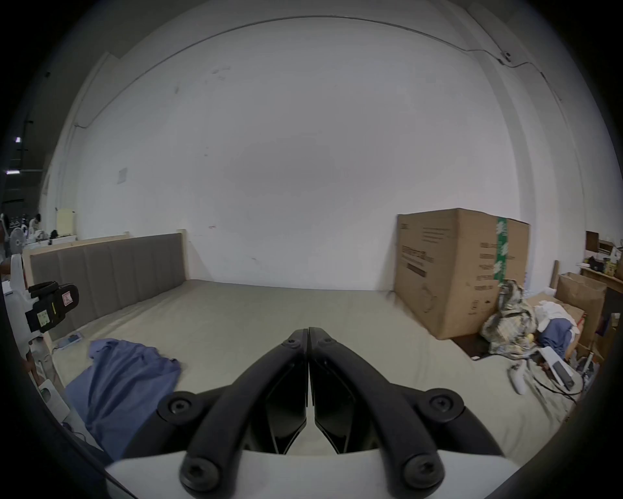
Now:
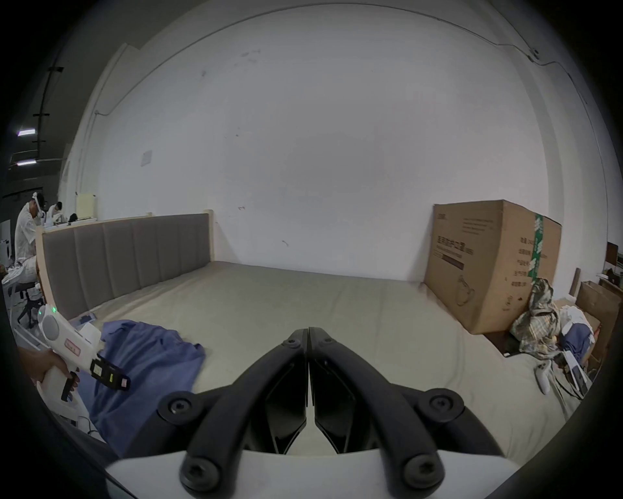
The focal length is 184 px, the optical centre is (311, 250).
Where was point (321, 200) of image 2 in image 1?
[288, 217]
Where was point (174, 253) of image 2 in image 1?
[151, 273]
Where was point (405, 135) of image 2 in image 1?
[368, 149]
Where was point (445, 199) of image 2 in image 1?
[409, 210]
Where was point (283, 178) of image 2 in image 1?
[251, 197]
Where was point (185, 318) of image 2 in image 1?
[162, 335]
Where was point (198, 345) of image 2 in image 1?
[174, 360]
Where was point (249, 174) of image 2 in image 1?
[219, 194]
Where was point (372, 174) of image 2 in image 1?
[336, 190]
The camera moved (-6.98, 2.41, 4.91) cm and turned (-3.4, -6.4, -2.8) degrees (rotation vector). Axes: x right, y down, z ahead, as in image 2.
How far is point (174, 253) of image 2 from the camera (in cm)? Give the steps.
In image 1: (151, 273)
Lens distortion: too large to triangulate
Depth ≈ 89.9 cm
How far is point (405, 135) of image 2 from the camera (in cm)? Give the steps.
In image 1: (368, 149)
Lens distortion: too large to triangulate
Depth ≈ 90.7 cm
